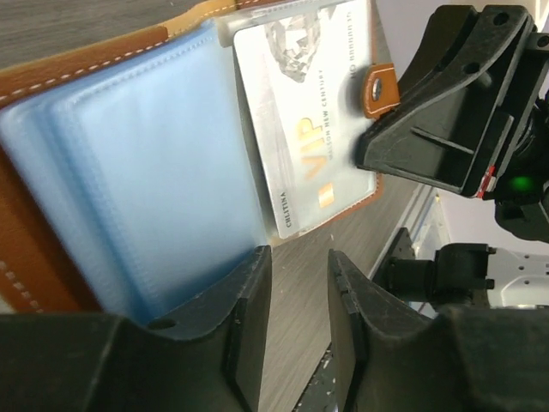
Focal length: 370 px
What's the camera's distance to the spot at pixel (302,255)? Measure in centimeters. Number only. 40.5
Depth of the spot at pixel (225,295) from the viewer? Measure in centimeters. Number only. 9.2
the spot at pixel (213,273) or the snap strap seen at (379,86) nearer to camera spot at pixel (213,273)
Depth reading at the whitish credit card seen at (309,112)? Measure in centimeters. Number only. 14.2
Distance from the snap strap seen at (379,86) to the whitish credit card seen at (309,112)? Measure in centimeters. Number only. 3.9
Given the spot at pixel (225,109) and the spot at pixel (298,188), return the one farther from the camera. spot at pixel (298,188)
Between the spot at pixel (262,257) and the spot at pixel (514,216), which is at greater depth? spot at pixel (514,216)
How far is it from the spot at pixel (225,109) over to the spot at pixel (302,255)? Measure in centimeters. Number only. 30.5
